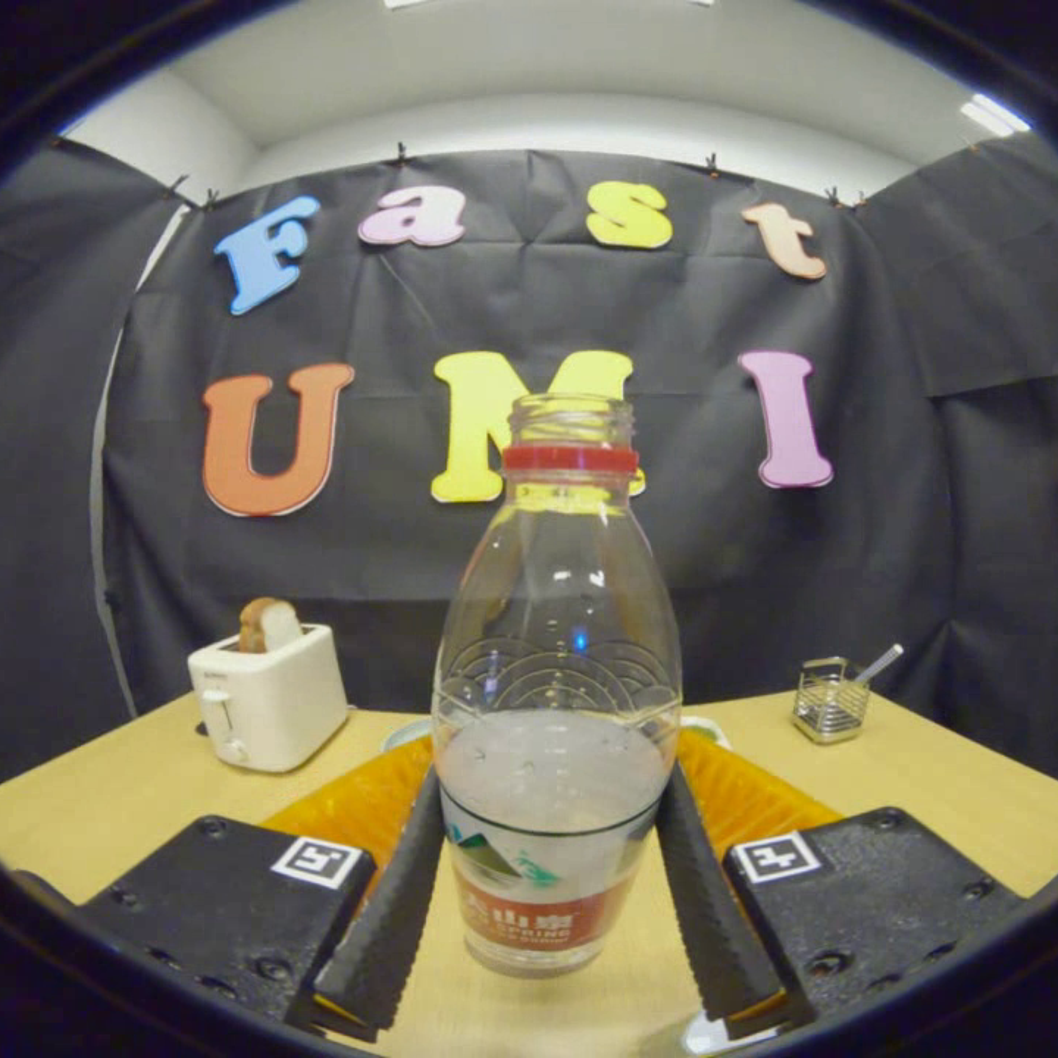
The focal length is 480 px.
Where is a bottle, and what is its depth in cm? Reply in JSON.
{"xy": [556, 659], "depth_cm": 9.2}
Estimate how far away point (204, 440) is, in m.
0.71
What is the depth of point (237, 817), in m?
0.33
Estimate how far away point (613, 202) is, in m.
0.80
